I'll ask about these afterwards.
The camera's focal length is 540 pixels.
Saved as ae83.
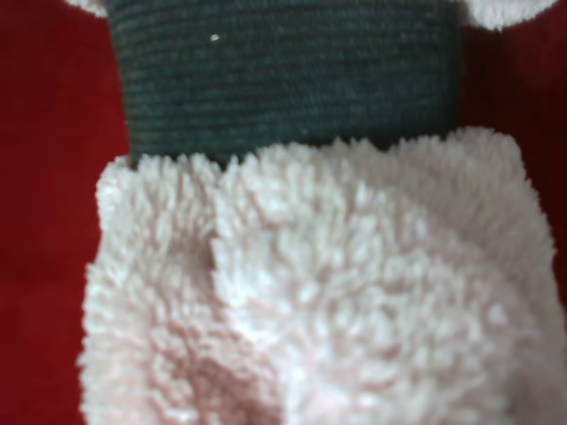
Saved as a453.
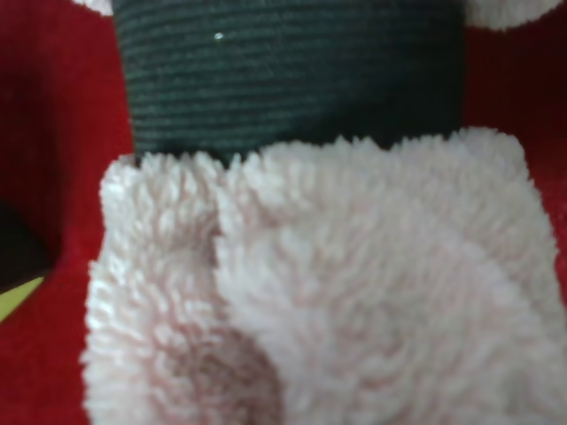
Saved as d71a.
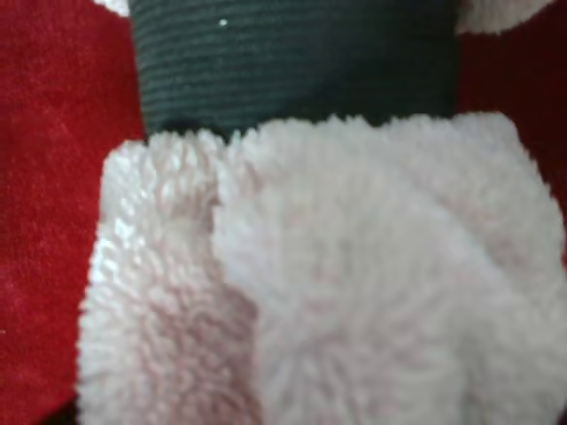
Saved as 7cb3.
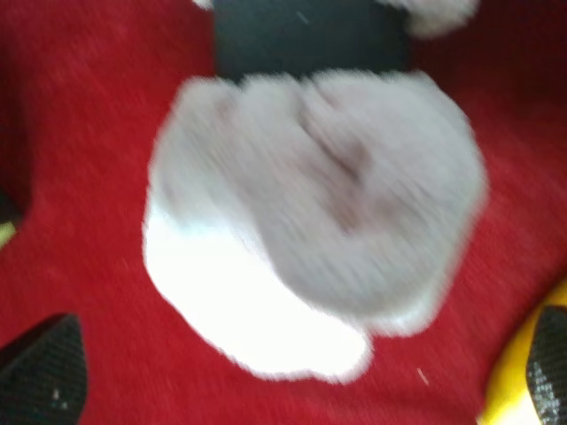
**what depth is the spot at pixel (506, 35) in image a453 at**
16.6 cm

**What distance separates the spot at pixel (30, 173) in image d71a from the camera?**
17.0 cm

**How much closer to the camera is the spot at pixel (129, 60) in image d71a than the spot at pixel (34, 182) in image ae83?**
3.4 cm

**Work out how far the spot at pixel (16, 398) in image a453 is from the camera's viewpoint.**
21.9 cm

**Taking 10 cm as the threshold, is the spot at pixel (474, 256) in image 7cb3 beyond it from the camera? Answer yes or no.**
yes

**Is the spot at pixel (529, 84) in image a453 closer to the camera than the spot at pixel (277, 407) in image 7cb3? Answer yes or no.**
yes

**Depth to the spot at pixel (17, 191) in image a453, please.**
21.3 cm

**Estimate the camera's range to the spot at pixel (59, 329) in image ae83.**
20.2 cm

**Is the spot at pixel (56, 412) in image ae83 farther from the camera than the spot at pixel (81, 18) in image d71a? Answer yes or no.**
yes

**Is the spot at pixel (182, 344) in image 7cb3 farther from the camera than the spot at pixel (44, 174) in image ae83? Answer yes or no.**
yes

